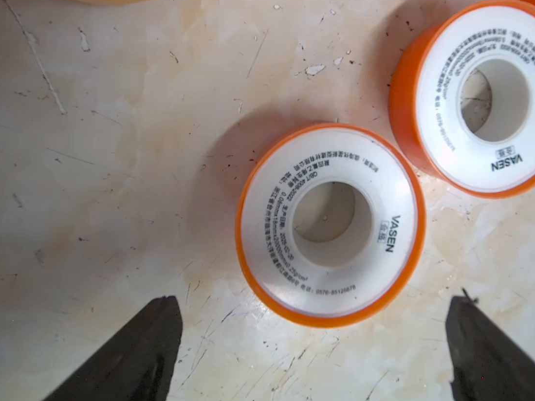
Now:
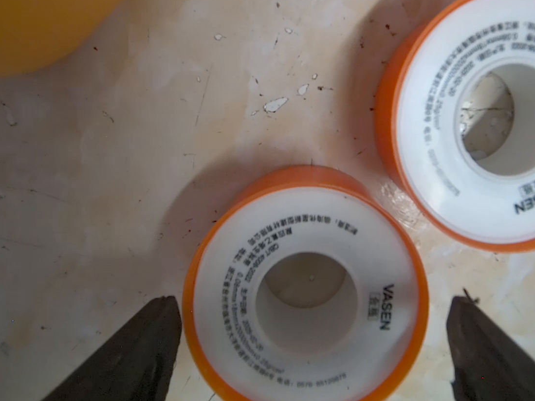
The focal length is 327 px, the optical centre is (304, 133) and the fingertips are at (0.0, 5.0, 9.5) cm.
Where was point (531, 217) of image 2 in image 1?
[502, 174]
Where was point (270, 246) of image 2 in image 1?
[311, 173]
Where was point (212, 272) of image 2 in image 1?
[260, 191]
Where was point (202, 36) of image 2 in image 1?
[263, 3]
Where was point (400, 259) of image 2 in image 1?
[407, 197]
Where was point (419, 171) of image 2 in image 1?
[428, 128]
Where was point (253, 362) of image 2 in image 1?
[284, 269]
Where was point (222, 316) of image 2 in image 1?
[264, 227]
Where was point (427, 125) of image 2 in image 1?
[438, 94]
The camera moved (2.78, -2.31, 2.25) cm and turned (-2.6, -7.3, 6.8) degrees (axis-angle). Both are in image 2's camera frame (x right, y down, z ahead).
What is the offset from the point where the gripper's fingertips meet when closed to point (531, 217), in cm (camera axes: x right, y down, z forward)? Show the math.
Same point in image 1: (502, 174)
Lens distortion: small
With the camera's turn undone = (502, 174) rotated by (2.6, 7.3, -6.8) degrees = (566, 134)
Disparity in y = 134 - 217 = -83 px
Pixels from centre = 134 - 133 = 1 px
Depth = (focal length · move down - pixels from centre · move ahead) / disparity = (327 · (-2.31) - 1 · 2.25) / (-83) = (-755.37 - 2.25) / (-83) = -757.62 / (-83) = 9.1 cm
Right of the camera = (x - centre x) · depth / focal length = (531 - 304) · 9.1 / 327 = 6.3 cm
Down from the camera = (y - centre y) · depth / focal length = (217 - 133) · 9.1 / 327 = 2.3 cm
Offset = (right, down, depth) - fingertips = (6.3, 2.3, 9.1) - (0.0, 5.0, 9.5) = (6.3, -2.7, -0.4) cm
Between the fingers? no
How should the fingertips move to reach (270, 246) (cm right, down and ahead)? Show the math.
Same point in image 1: (311, 173)
Lens distortion: small
With the camera's turn undone = (311, 173) rotated by (2.6, 7.3, -6.8) degrees = (357, 155)
Disparity in y = 155 - 246 = -91 px
Pixels from centre = 155 - 133 = 22 px
Depth = (focal length · move down - pixels from centre · move ahead) / disparity = (327 · (-2.31) - 22 · 2.25) / (-91) = (-755.37 - 49.5) / (-91) = -804.87 / (-91) = 8.8 cm
Right of the camera ≈ -0.9 cm
Down from the camera ≈ 2.9 cm
Offset = (right, down, depth) - fingertips = (-0.9, 2.9, 8.8) - (0.0, 5.0, 9.5) = (-0.9, -2.1, -0.7) cm
Between the fingers? no
